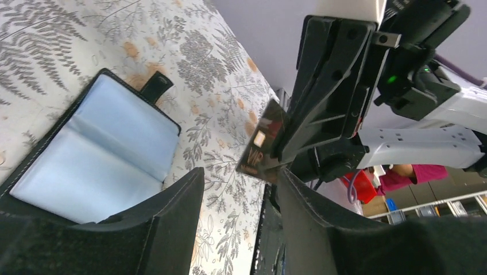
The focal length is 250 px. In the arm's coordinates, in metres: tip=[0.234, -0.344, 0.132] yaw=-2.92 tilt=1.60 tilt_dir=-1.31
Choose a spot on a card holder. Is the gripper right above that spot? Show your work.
Card holder: at (93, 169)
Going straight down, the gripper lands at: (128, 224)
Offset right in the image: about -0.046 m
Offset up in the image: about 0.026 m
Image right, in the arm's axes = (cos(yaw), sin(yaw)) = (cos(-2.92), sin(-2.92)) = (-0.976, -0.220)
Image up, in the arm's axes = (-sin(yaw), cos(yaw)) = (0.220, -0.976)
Move = offset right * image right + offset up * image up = -0.046 * (-0.976, -0.220) + 0.026 * (0.220, -0.976) = (0.051, -0.015) m
New position = tip + move = (0.234, -0.344) + (0.051, -0.015) = (0.285, -0.359) m
Length of the move = sqrt(0.051^2 + (-0.015)^2) = 0.053 m
Lined up (within 0.02 m)? 0.053 >= 0.02, so no
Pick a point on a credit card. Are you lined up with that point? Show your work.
Credit card: at (258, 164)
Going straight down, the gripper lands at: (128, 224)
Offset right in the image: about 0.020 m
Offset up in the image: about 0.018 m
Image right, in the arm's axes = (cos(yaw), sin(yaw)) = (cos(-2.92), sin(-2.92)) = (-0.976, -0.220)
Image up, in the arm's axes = (-sin(yaw), cos(yaw)) = (0.220, -0.976)
Move = offset right * image right + offset up * image up = 0.020 * (-0.976, -0.220) + 0.018 * (0.220, -0.976) = (-0.016, -0.022) m
New position = tip + move = (0.234, -0.344) + (-0.016, -0.022) = (0.218, -0.366) m
Length of the move = sqrt((-0.016)^2 + (-0.022)^2) = 0.027 m
Lined up (within 0.02 m)? 0.027 >= 0.02, so no
